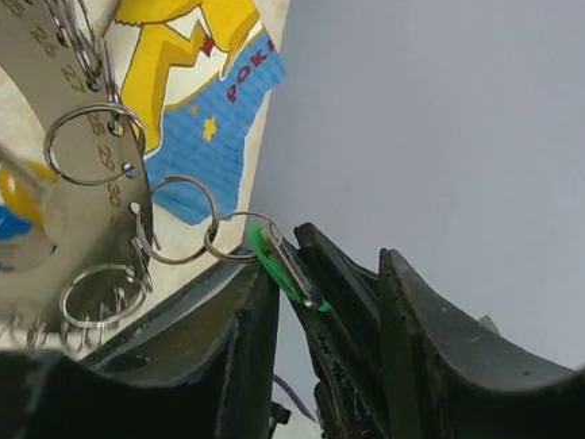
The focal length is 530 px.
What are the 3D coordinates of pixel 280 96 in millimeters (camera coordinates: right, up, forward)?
(-17, 176, 751)

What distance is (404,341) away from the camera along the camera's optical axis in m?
0.11

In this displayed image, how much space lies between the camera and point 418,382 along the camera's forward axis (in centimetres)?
9.0

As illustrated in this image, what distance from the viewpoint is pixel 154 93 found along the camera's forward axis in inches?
15.03

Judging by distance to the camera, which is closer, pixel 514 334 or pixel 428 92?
pixel 428 92

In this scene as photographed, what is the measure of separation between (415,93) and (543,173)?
198 millimetres

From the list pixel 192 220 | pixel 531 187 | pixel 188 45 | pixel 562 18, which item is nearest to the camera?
pixel 188 45

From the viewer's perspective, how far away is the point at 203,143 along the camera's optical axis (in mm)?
479

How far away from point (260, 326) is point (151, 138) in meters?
0.30

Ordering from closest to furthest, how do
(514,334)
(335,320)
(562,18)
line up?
(335,320)
(562,18)
(514,334)

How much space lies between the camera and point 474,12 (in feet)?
2.12

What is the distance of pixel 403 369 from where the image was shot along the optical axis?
107 mm

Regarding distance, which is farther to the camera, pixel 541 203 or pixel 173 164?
pixel 541 203

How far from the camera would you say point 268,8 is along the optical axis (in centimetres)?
58.4

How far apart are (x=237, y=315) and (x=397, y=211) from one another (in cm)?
66.4

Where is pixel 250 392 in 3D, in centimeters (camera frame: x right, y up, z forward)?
(-0.8, -3.3, 10.5)

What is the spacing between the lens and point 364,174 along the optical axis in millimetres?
743

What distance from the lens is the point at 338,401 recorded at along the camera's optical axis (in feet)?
0.51

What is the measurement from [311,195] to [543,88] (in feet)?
1.13

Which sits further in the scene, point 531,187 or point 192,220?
point 531,187

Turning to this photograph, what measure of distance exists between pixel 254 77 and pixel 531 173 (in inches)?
15.33

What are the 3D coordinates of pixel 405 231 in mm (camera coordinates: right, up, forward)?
(162, -17, 746)

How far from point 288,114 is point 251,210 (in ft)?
0.52
